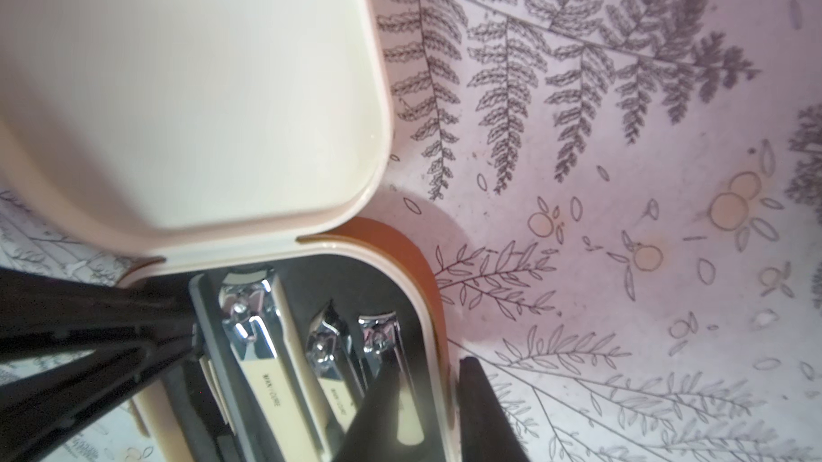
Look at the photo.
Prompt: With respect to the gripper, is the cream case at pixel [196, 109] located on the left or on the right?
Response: Left

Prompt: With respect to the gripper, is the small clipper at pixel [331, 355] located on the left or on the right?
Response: Left

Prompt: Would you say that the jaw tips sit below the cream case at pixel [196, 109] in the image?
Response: Yes

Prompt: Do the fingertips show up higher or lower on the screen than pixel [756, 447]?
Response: Higher

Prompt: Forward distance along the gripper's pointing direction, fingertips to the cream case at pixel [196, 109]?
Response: 1.6 cm

